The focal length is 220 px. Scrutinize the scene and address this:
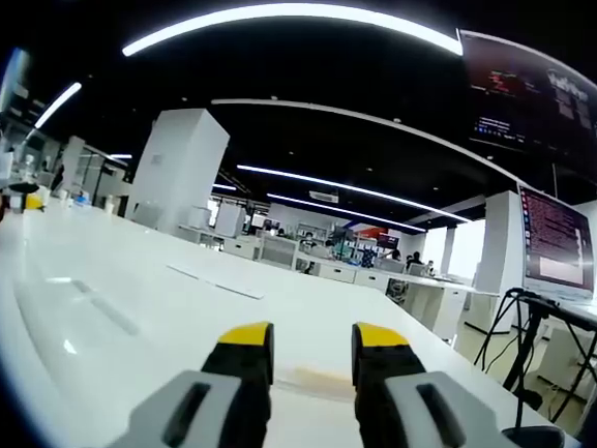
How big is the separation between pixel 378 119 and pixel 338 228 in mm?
2893

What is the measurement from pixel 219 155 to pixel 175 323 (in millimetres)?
4092

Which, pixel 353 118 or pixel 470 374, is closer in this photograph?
pixel 470 374

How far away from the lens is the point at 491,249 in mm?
2877

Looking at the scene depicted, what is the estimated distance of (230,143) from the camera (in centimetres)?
441.0

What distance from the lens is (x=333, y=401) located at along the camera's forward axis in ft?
0.560

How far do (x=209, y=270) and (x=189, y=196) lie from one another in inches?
118.82

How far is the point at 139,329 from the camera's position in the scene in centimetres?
20.2

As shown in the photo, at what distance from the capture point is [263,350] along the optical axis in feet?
0.259

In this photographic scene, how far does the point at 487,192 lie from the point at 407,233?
7.185 feet

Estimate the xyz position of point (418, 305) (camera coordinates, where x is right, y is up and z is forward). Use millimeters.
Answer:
(1825, -1253, 2809)

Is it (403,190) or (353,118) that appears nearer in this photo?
(353,118)

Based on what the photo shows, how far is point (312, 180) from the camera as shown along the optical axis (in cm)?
490.8

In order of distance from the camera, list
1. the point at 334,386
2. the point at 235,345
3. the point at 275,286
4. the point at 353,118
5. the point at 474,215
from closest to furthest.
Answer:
the point at 235,345 < the point at 334,386 < the point at 275,286 < the point at 353,118 < the point at 474,215

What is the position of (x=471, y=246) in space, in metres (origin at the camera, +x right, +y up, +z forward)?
(4.273, -0.540, 4.154)

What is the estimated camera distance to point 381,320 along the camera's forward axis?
1.668 ft

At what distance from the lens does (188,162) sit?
3023 mm

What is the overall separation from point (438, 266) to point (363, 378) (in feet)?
18.454

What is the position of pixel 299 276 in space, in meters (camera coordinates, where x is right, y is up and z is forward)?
(0.004, -0.242, 0.982)

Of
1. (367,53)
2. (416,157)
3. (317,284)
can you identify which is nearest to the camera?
(317,284)

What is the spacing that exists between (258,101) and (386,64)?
180.1 centimetres

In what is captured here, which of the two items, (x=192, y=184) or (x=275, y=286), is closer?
(x=275, y=286)

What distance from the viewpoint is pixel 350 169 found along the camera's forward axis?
425.9 centimetres
